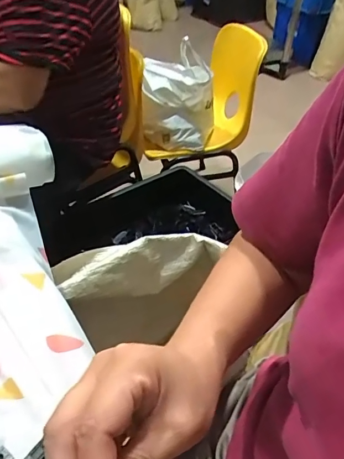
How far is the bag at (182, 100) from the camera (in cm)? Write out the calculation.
Edge pixels: (185, 35), (185, 150)
Physical span ≈ 33.2 cm
Apparent span = 150 − 35 = 115 px
Focal length ≈ 410 px
Depth = focal length × physical span ÷ apparent span = 410 × 33.2 ÷ 115 = 118.4 cm
